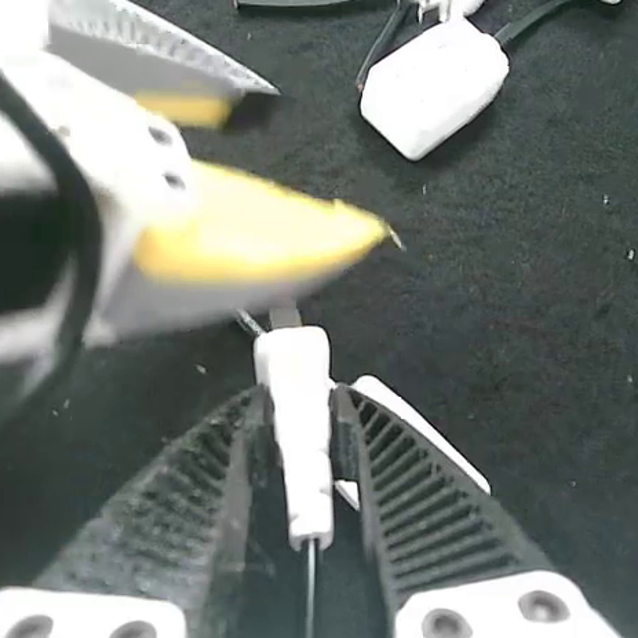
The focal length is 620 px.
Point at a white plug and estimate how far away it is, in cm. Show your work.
Location: (434, 83)
Edge pixels: (374, 129), (494, 38)
Apparent span = sqrt((494 - 374)^2 + (129 - 38)^2) = 151 px
Actual span: about 5.3 cm
Distance from the camera = focal length * actual span / apparent span = 620 * 5.3 / 151 = 21.8 cm
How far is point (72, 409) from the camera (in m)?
0.188
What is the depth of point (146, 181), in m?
0.094
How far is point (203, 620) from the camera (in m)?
0.077
